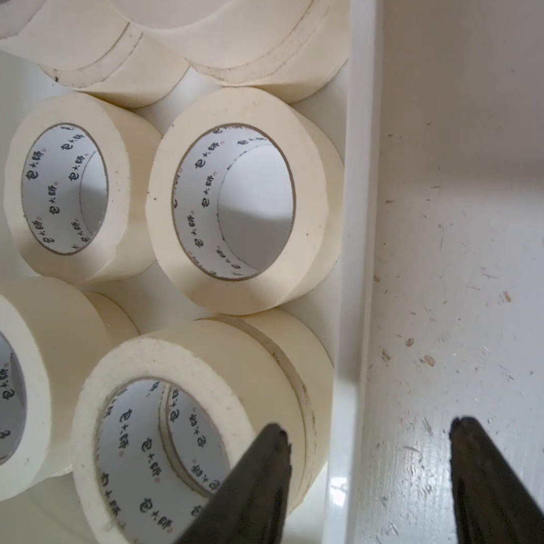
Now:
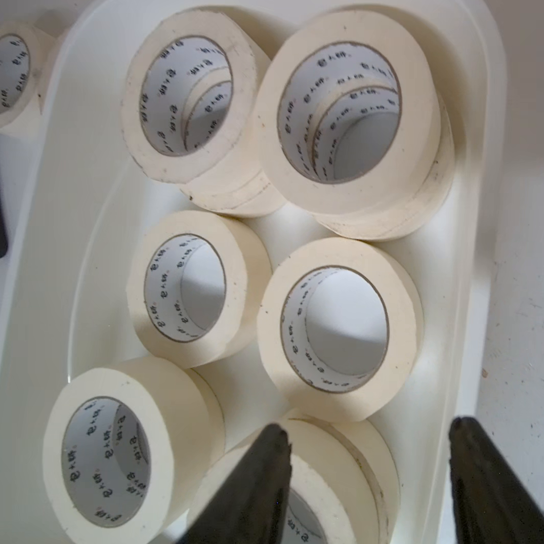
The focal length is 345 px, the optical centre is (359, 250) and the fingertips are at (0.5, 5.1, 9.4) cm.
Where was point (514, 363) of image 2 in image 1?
[466, 348]
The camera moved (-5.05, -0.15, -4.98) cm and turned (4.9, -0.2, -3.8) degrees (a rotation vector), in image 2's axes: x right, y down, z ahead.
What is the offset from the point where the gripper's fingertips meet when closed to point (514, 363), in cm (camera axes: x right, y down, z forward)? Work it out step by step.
In image 1: (466, 348)
Lens distortion: small
Corrected for the turn = (466, 348) rotated by (-4.9, 0.2, 3.8) degrees = (463, 388)
Shift in x = 463 - 514 = -51 px
Pixels from centre = 463 - 359 = 104 px
Depth = (focal length * move right - pixels from centre * move ahead) / shift = (345 * (-5.05) - 104 * (-4.98)) / (-51) = (-1742.25 - (-517.92)) / (-51) = -1224.33 / (-51) = 24.0 cm
Right of the camera ≈ 10.8 cm
Down from the camera ≈ 7.3 cm
From the fingertips = (right, down, depth) - fingertips = (10.8, 7.3, 24.0) - (0.5, 5.1, 9.4) = (10.3, 2.2, 14.6) cm
If I closed now, would that point be between the fingertips? no
